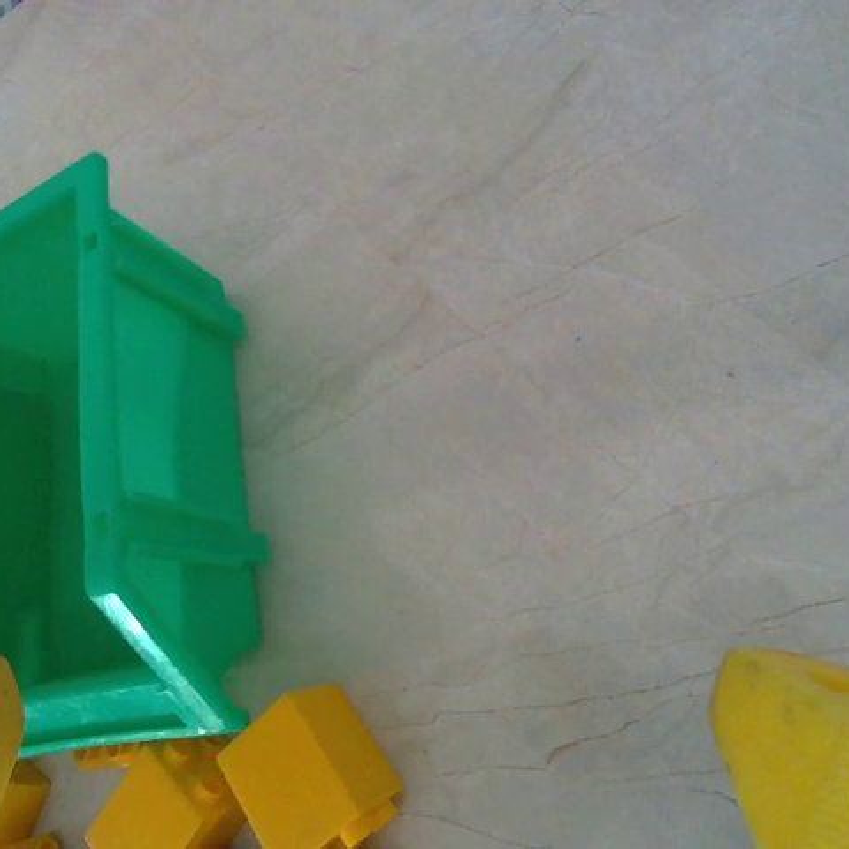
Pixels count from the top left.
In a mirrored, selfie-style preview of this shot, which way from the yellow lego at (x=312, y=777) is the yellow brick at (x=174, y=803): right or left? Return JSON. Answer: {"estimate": "right"}
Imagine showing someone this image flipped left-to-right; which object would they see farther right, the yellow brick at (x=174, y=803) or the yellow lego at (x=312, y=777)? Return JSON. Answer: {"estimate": "the yellow brick"}
